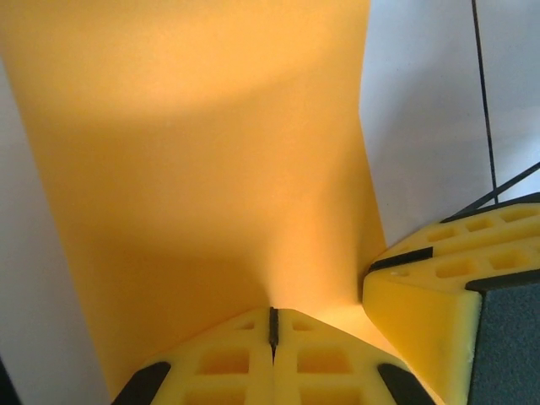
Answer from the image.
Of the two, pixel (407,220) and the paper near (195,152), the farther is pixel (407,220).
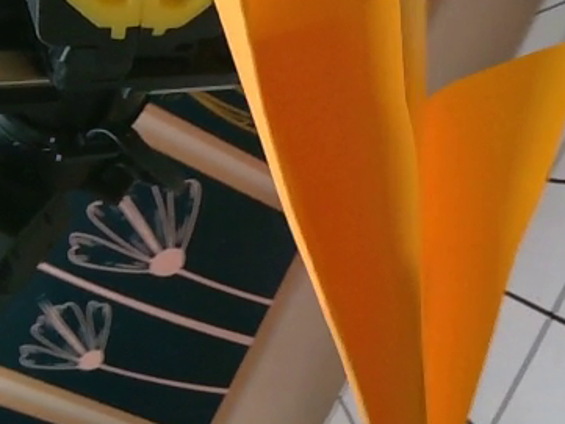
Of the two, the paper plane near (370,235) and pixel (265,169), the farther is pixel (265,169).
